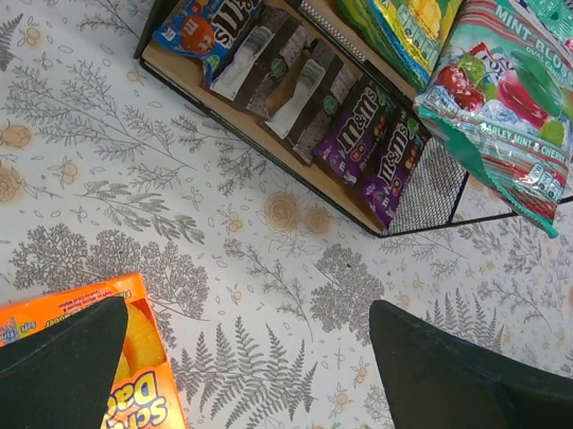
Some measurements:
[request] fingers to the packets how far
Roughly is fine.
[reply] Roughly 31 centimetres.
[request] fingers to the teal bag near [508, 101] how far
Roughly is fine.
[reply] Roughly 22 centimetres.
